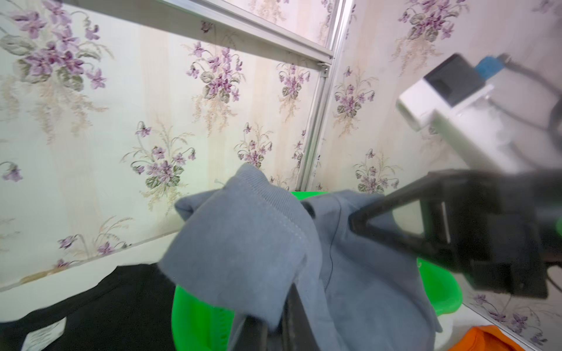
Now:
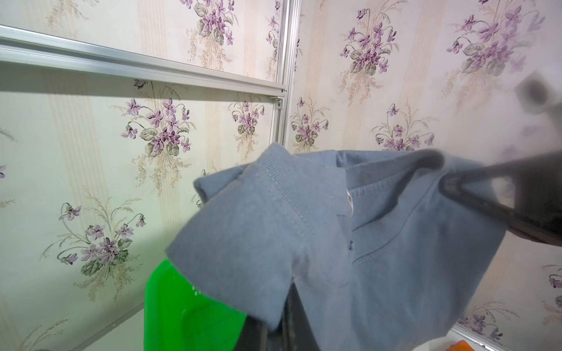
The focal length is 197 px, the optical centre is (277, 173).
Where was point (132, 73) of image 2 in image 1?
[202, 12]
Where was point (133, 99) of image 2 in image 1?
[199, 42]
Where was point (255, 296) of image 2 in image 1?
on the gripper
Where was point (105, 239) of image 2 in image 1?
[165, 161]
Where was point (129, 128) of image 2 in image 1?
[193, 68]
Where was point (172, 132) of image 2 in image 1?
[226, 80]
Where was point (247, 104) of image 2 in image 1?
[294, 67]
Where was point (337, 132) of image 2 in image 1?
[382, 104]
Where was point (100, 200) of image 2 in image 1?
[165, 126]
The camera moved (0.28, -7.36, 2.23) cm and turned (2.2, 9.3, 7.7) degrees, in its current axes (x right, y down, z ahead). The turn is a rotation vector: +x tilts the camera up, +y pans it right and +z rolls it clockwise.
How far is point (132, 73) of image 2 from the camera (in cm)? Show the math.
Match in image 1: (202, 12)
Lens distortion: small, but non-square pixels can throw off triangulation
Depth by eye: about 26.4 cm
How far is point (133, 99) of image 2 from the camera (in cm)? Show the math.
Match in image 1: (199, 42)
Lens distortion: small, but non-square pixels can throw off triangulation
Depth by eye: about 30.7 cm
